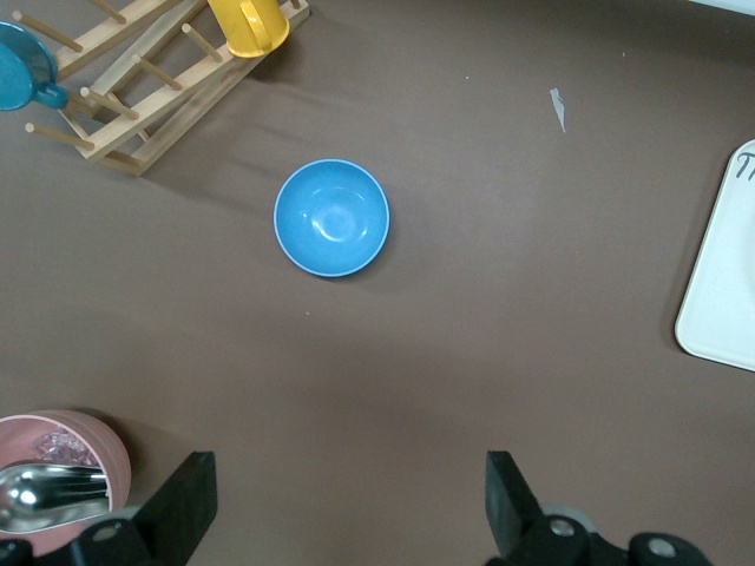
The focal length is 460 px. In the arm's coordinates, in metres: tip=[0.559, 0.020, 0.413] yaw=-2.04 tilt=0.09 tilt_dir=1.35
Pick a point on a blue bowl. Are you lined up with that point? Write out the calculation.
Blue bowl: at (332, 217)
Where the gripper would land: (403, 300)
Offset right in the picture ≈ -0.086 m
Offset up in the picture ≈ 0.106 m
Picture right, in the arm's axes = (cos(yaw), sin(yaw)) = (cos(-2.04), sin(-2.04)) = (-0.452, -0.892)
Picture up, in the arm's axes = (-sin(yaw), cos(yaw)) = (0.892, -0.452)
Move = offset right × picture right + offset up × picture up = -0.086 × (-0.452, -0.892) + 0.106 × (0.892, -0.452) = (0.133, 0.029) m
Target = tip + move = (0.559, 0.020) + (0.133, 0.029) = (0.692, 0.049) m
Distance to move = √(0.133² + 0.029²) = 0.136 m
Lined up (within 0.02 m)? 0.136 ≥ 0.02, so no
